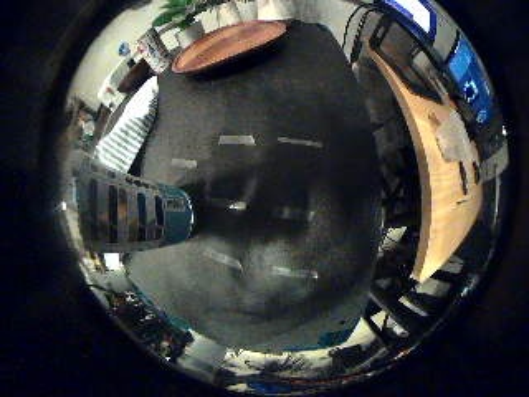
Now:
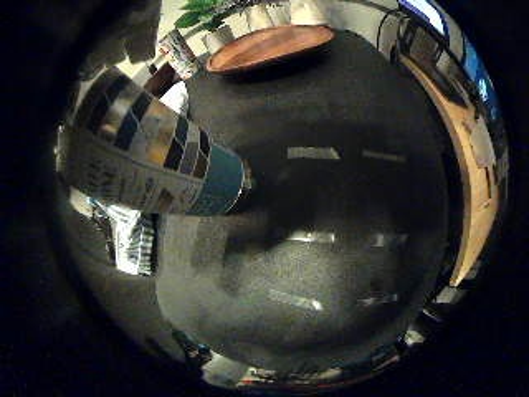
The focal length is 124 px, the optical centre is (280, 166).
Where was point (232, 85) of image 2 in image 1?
[192, 82]
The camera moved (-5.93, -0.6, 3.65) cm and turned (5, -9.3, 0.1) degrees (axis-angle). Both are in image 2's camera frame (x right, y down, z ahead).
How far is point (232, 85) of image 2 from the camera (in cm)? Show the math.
Same point in image 1: (192, 82)
Lens distortion: too large to triangulate
Depth by eye ≈ 19.2 cm
